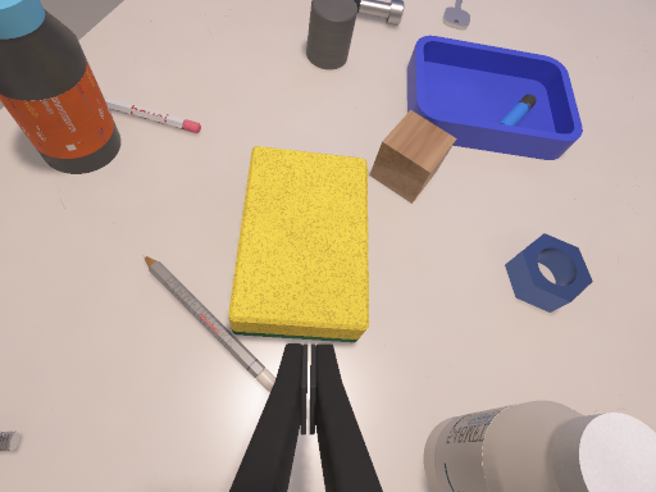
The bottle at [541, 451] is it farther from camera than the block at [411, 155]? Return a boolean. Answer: false
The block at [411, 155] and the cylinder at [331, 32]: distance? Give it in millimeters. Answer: 114
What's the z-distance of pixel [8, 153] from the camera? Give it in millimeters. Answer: 255
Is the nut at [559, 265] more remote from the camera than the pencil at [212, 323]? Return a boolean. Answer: true
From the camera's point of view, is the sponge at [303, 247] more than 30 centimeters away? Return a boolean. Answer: false
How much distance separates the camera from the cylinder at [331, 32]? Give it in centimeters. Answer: 29.4
